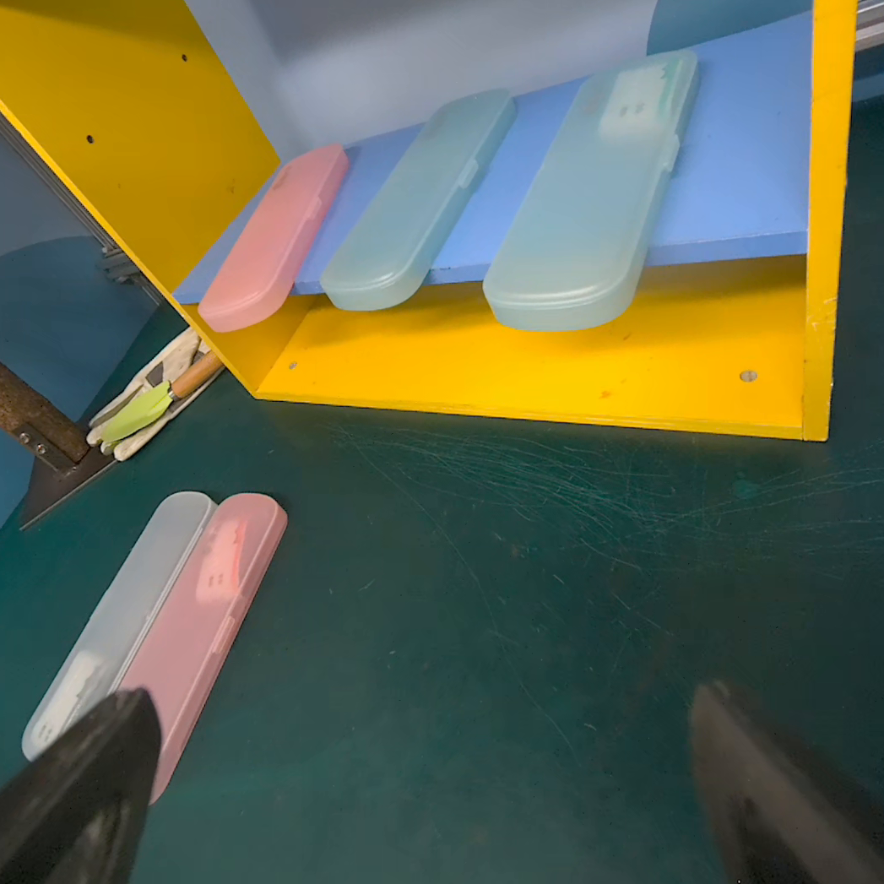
> How far should I advance the hand so its fingertips are level with the pink case located at (x=261, y=266)?
(A) 22.5 centimetres (B) 37.7 centimetres
B
> Would lining up on the pink case located at (x=261, y=266) mean heading right?
(A) Yes (B) No
B
